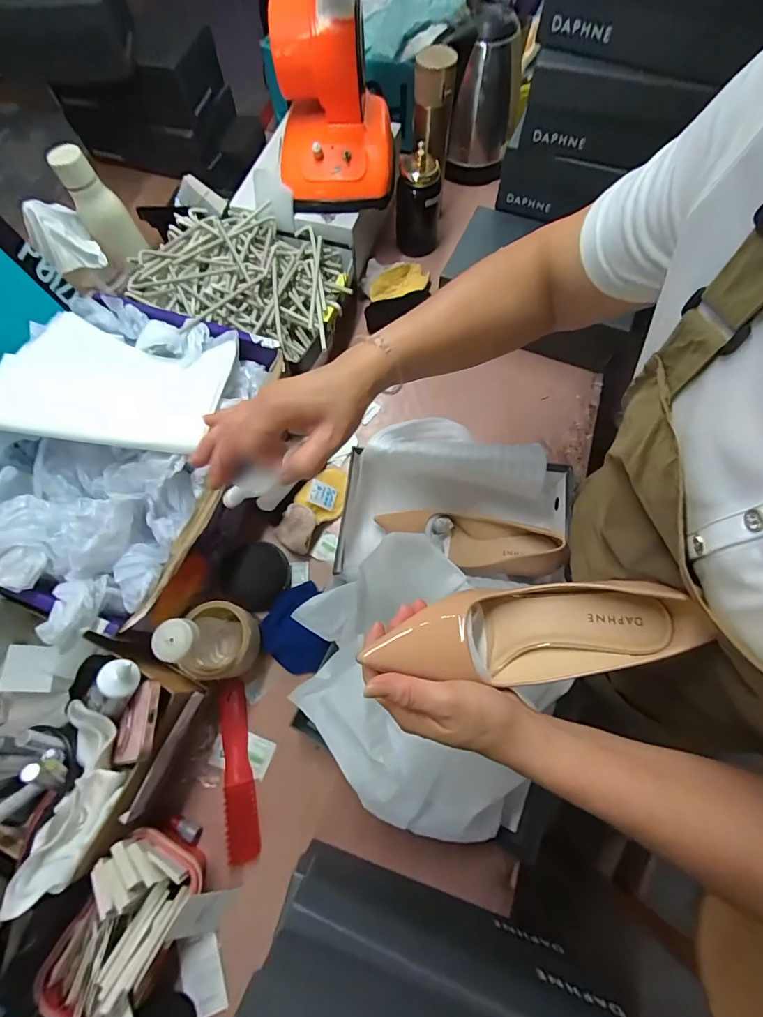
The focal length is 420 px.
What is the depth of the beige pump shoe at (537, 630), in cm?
32.2
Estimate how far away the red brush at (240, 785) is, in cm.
51.2
